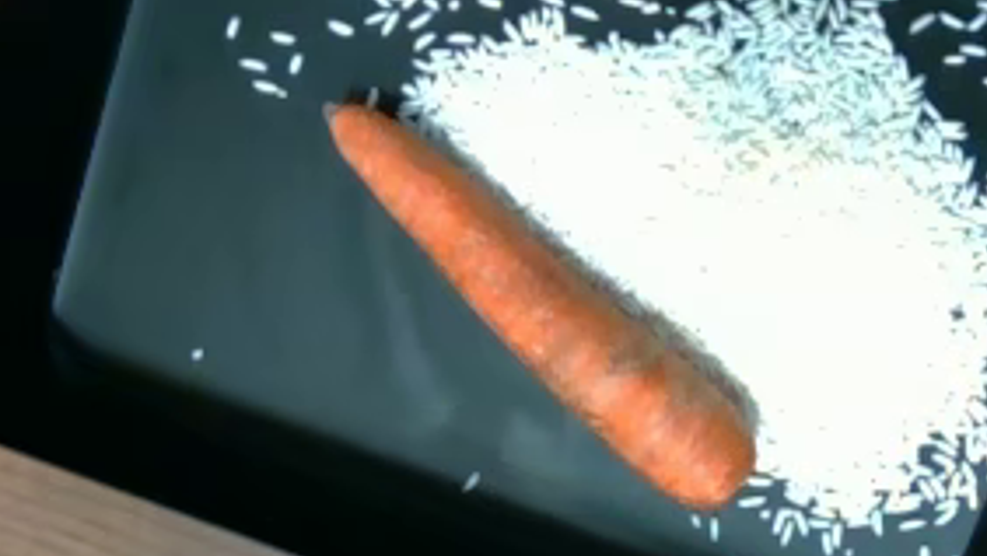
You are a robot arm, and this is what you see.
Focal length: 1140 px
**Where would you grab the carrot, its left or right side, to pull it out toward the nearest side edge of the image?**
right

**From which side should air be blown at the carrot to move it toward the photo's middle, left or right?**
right

